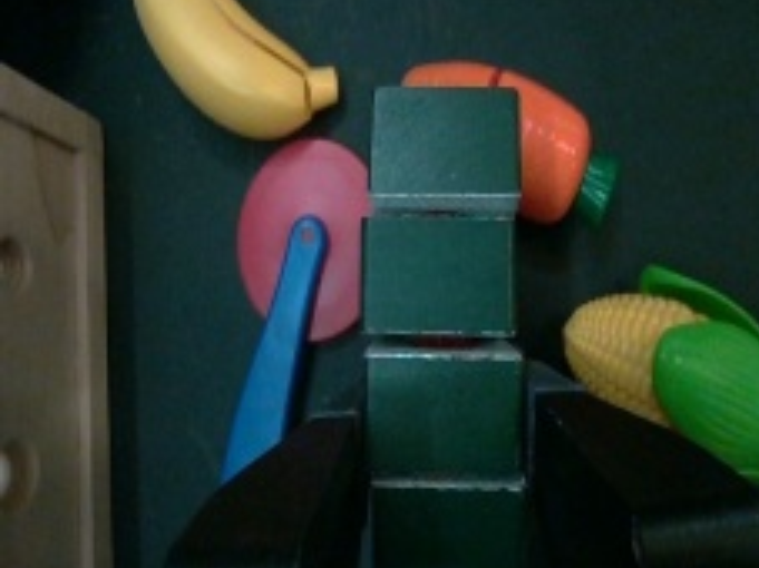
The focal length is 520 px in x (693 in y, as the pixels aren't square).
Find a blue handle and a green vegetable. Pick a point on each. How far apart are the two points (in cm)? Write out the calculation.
Blue handle: at (299, 242), depth: about 19.3 cm
Green vegetable: at (737, 402), depth: about 14.9 cm
Difference across the image: about 14.2 cm
Depth difference = 19.3 - 14.9 = 4.4 cm
Total distance = sqrt(difference across the image^2 + depth difference^2) = sqrt(14.2^2 + 4.4^2) = 14.9 cm
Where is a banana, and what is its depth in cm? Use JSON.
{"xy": [208, 25], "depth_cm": 18.9}
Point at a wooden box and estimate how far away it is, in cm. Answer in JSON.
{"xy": [61, 375], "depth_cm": 18.9}
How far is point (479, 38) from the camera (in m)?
0.205
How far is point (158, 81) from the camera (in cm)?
21.5
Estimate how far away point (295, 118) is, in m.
0.195
